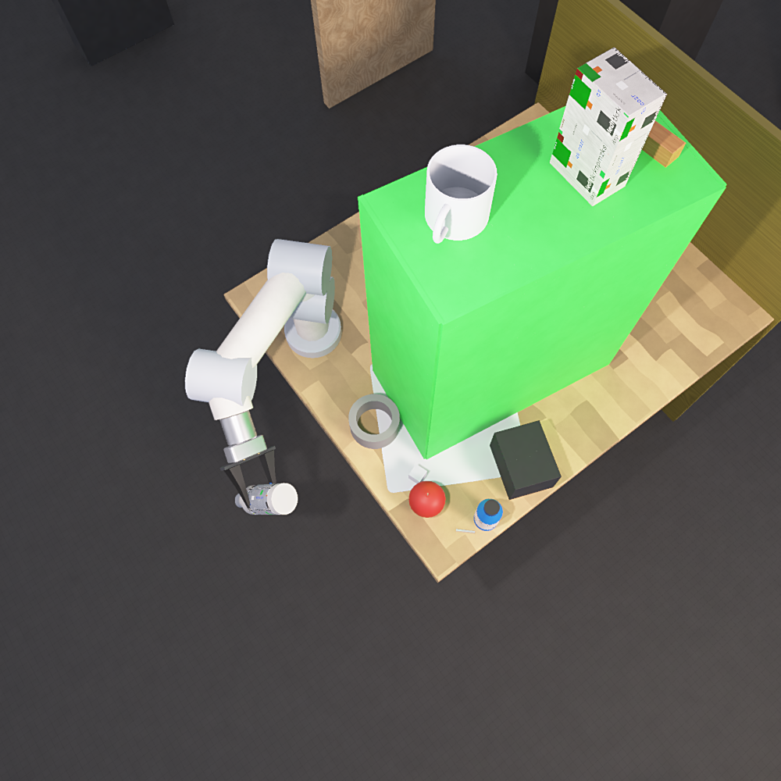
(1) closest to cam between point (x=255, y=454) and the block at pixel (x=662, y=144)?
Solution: the block at pixel (x=662, y=144)
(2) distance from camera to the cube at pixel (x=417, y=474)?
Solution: 4.7 feet
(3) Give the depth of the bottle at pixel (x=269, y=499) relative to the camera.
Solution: 4.2 feet
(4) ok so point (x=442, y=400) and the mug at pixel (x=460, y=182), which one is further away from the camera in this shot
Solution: point (x=442, y=400)
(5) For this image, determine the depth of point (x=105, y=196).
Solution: 8.5 feet
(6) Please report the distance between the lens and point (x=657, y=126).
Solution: 3.3 feet
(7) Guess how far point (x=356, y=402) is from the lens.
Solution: 4.9 feet
